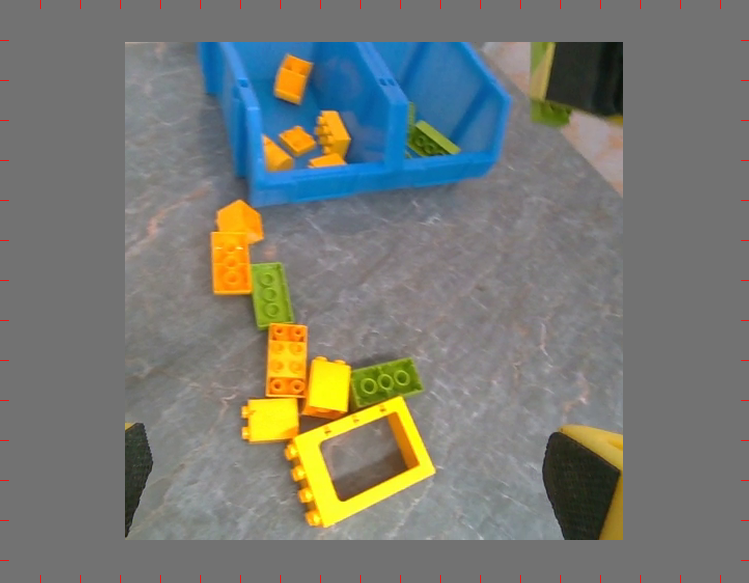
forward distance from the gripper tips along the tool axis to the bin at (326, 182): 35 cm
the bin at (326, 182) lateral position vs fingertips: 2 cm to the left
